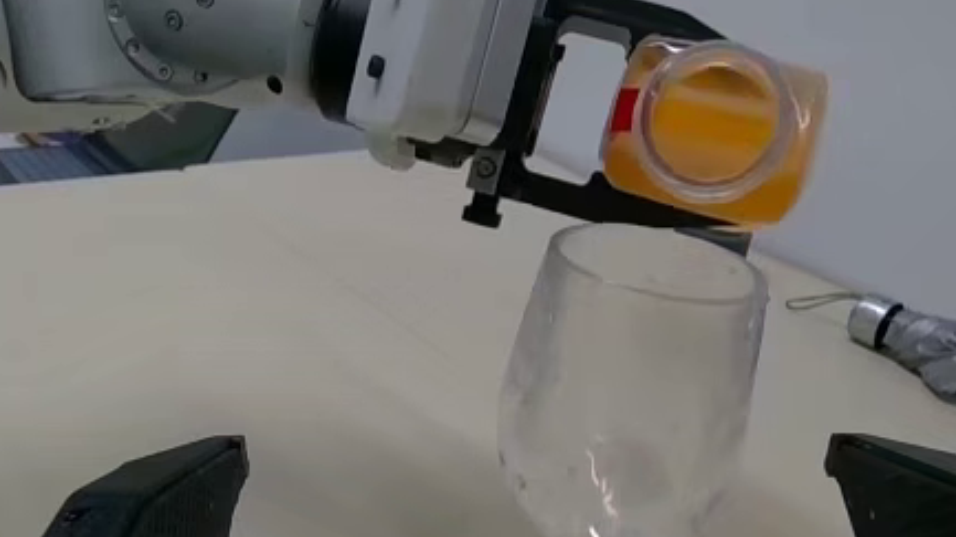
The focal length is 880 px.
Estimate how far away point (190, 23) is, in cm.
25.2
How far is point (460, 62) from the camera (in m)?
0.20
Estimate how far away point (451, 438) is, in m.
0.46
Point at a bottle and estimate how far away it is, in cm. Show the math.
Pixel: (714, 127)
Opposite edges: (617, 97), (810, 159)
Size in pixels = sqrt((810 - 617)^2 + (159 - 97)^2) = 203 px
True size: about 5.2 cm
Distance = focal length * true size / size in pixels = 880 * 5.2 / 203 = 22.5 cm
